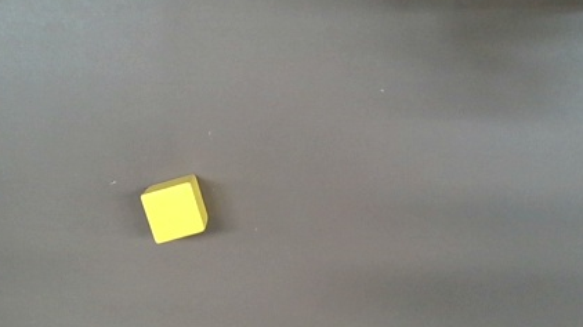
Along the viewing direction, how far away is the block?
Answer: 50.0 centimeters.
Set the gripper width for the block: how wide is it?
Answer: 5.5 centimeters.
